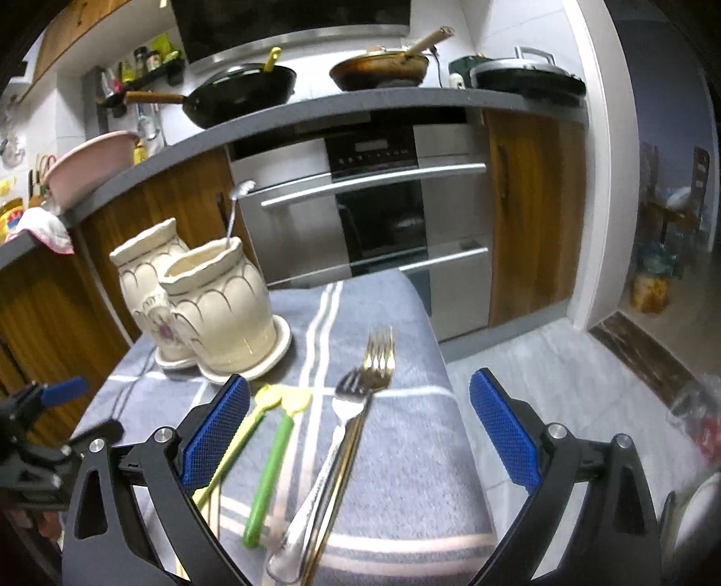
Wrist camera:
From where the camera sits, does the gold fork at (379, 356) lie nearer than the steel oven at (379, 212)? (yes/no) yes
For this image, determine the depth of the silver fork at (334, 451). Give it in cm. Digits only. 16.5
distance camera the surface at (221, 98)
Give it in cm. Digits only. 51.0
